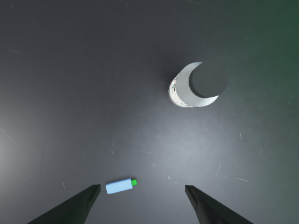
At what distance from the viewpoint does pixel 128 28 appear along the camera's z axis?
245 millimetres

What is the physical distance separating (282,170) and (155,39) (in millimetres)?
257

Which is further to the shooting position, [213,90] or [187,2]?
[187,2]

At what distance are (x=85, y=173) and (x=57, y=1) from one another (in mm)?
240

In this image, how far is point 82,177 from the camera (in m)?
0.248

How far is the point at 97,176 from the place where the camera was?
0.248 m

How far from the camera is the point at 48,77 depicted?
245 mm

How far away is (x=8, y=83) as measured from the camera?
0.245 meters

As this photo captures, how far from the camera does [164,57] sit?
247mm

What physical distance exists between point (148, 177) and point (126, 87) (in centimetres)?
13.0

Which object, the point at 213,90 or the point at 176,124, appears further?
the point at 176,124

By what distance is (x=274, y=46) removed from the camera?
0.248 m

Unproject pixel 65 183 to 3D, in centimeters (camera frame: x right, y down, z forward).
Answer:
(-11.8, 10.1, 24.8)

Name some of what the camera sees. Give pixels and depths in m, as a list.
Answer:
- plug (120, 185): 0.243 m
- bottle (198, 84): 0.146 m

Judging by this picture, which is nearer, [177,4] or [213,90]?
[213,90]

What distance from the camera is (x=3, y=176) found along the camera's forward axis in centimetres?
24.7

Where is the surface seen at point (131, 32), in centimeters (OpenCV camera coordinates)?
(-2.5, -10.9, 24.6)

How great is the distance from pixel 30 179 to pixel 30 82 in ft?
0.442
